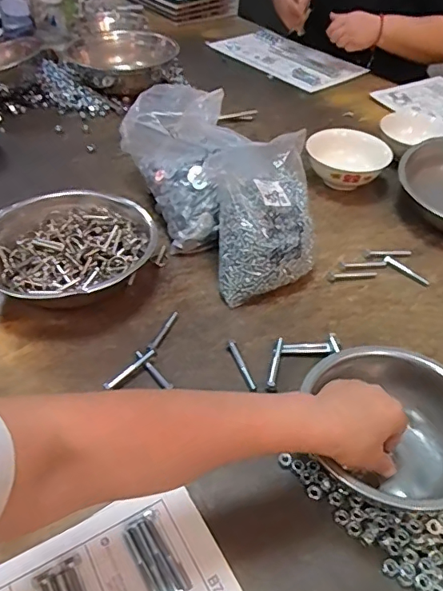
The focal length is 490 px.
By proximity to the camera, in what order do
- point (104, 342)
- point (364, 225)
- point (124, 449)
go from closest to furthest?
point (124, 449) → point (104, 342) → point (364, 225)

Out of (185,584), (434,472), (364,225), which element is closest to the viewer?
(185,584)

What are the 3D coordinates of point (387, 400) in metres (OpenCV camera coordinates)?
(0.148, 0.094, 0.443)

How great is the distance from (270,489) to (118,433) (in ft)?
0.729

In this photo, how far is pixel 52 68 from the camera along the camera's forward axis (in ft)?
3.808

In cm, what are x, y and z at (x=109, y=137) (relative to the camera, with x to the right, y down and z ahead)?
(-22.0, -30.9, 96.3)

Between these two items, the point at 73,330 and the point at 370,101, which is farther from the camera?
the point at 370,101

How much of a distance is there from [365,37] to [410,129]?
46.9cm

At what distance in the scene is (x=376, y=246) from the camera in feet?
2.558

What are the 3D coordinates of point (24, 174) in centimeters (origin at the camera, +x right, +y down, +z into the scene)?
(-36.2, -22.1, 89.9)

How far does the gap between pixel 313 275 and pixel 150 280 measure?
0.232 metres

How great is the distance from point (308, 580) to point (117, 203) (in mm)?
532

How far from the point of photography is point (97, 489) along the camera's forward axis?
31.5 cm

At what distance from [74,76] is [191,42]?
43.2 centimetres

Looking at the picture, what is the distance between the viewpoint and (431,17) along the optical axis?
125.5 cm

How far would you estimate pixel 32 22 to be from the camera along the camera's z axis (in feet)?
4.513

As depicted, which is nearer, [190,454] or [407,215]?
[190,454]

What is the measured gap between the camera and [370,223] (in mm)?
826

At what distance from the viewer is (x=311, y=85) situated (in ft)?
4.095

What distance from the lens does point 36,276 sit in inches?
25.35

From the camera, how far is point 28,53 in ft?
3.475

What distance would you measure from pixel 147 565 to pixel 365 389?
24.2 cm

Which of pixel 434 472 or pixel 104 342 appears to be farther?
pixel 104 342
